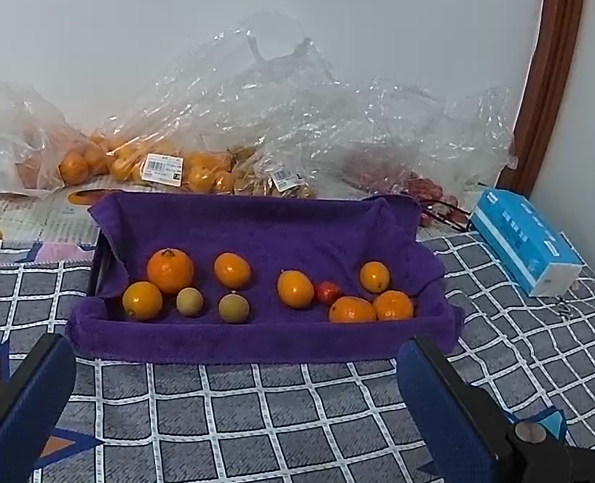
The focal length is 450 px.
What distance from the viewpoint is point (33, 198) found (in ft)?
1.579

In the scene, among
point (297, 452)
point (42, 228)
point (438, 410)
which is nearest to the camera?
point (438, 410)

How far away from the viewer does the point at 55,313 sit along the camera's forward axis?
34.5 centimetres

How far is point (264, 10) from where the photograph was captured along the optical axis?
56.3 centimetres

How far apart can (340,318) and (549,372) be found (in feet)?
0.771

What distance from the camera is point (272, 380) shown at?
1.155ft

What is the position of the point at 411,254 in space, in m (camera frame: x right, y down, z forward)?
(0.124, 0.014, 0.476)

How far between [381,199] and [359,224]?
5.2 cm

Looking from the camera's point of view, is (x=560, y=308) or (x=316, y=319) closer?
(x=316, y=319)

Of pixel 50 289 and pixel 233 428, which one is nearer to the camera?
pixel 233 428

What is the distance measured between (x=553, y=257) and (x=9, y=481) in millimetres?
549

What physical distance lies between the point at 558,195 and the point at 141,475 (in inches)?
30.91

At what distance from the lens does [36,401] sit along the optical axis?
8.0 centimetres

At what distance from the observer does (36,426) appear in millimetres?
79

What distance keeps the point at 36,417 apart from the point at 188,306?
301 mm

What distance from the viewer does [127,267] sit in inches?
16.17

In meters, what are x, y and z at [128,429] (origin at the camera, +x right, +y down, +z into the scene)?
(-0.115, 0.135, 0.280)

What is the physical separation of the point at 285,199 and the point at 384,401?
26.7 centimetres

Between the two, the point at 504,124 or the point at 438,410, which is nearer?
the point at 438,410

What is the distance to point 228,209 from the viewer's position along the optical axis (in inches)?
20.00

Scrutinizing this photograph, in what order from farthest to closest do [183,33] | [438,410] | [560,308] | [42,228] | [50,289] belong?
[183,33] > [560,308] > [42,228] > [50,289] > [438,410]

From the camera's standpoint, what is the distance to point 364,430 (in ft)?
1.060

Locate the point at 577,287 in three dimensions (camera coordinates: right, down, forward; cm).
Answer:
(40.2, 6.9, 54.7)
